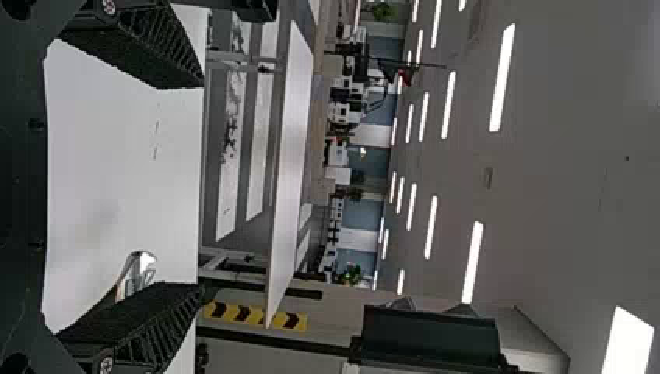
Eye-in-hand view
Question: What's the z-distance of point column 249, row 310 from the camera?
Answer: ~261cm

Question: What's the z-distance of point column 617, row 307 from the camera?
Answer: ~202cm

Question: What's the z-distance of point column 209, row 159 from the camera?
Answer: ~241cm

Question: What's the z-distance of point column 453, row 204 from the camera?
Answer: ~555cm

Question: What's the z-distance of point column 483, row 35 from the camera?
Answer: ~503cm

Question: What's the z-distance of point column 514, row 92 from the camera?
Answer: ~380cm

